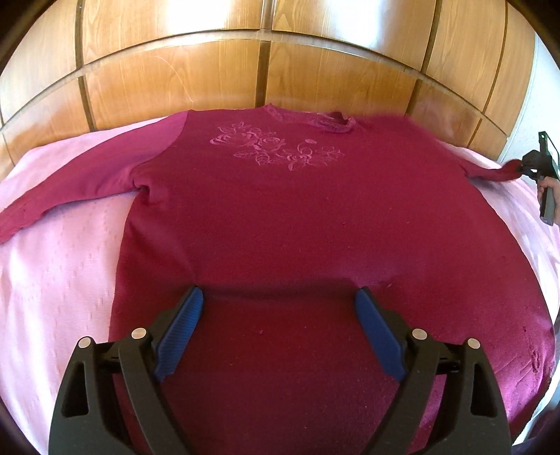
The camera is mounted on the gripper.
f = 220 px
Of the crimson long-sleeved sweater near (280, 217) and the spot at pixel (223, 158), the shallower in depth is the crimson long-sleeved sweater near (280, 217).
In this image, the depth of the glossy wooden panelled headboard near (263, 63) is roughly 30.4 cm.
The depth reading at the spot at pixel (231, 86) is 32.8 cm.
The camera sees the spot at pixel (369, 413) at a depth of 7.1 cm.
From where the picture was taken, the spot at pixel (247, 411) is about 7.2 cm away.
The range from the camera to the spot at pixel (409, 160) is 21.0 cm.
